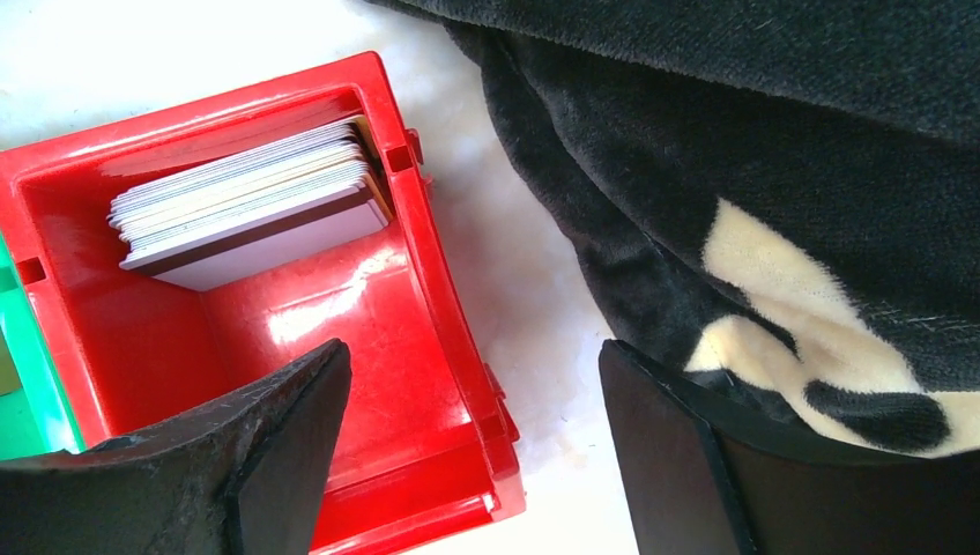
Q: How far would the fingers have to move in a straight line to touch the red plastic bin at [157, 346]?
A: About 120 mm straight-line.
